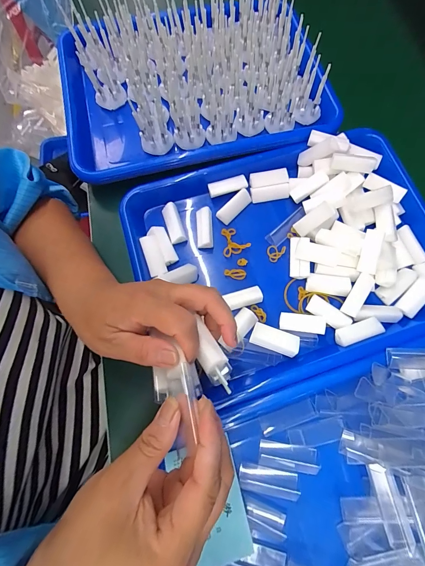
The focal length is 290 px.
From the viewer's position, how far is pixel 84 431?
31.1 centimetres

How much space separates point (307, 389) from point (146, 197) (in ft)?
0.885

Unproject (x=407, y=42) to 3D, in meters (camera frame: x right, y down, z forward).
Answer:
(0.533, -0.656, 0.700)

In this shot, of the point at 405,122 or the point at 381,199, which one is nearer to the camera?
the point at 381,199

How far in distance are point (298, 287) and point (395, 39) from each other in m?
0.863

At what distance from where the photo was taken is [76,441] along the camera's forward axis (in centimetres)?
30.6

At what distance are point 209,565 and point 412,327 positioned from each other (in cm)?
26.7

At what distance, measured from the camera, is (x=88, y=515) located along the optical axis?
0.592 ft

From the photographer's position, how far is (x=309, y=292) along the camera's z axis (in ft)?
1.030

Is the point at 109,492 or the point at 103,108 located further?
the point at 103,108

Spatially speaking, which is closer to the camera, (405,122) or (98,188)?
(98,188)

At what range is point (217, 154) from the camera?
0.333 m

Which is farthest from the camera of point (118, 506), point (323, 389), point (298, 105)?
point (298, 105)

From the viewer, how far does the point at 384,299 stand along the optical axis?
30.5 centimetres

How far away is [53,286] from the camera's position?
27.4 cm

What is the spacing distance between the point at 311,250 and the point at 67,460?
308 mm

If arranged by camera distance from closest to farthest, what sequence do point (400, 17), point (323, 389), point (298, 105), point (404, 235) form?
point (323, 389) → point (404, 235) → point (298, 105) → point (400, 17)

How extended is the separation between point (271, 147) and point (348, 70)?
86.6cm

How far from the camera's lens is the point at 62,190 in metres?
0.367

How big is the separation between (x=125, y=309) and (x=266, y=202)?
217 millimetres

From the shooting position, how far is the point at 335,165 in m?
0.309

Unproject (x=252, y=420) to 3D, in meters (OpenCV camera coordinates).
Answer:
(0.041, 0.131, 0.294)

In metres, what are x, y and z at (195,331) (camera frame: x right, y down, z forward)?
(-0.011, 0.033, 0.212)
